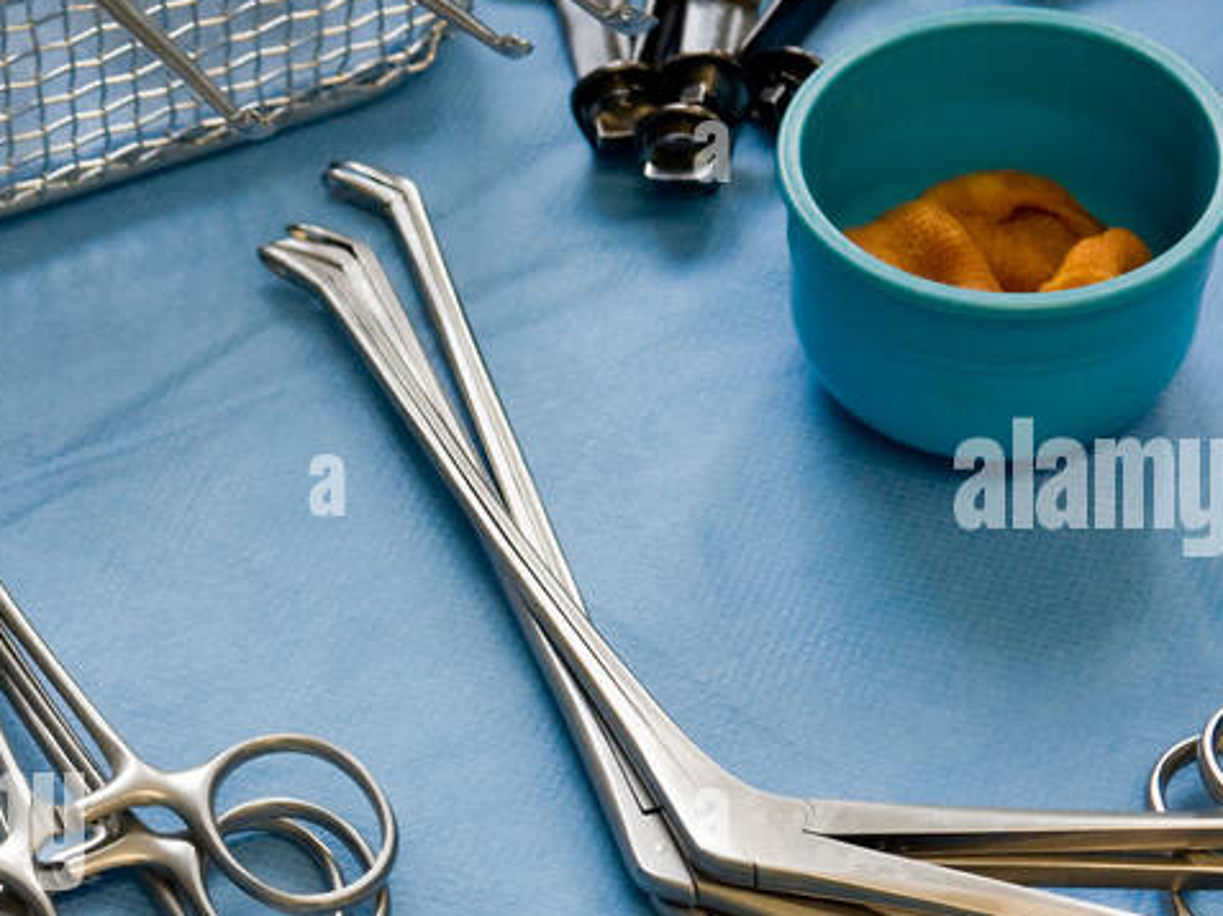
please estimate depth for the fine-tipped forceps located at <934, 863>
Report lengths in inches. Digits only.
20.9

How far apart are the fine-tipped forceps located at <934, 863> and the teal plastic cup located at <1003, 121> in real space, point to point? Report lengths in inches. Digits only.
4.3

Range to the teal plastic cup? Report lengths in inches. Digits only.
22.9

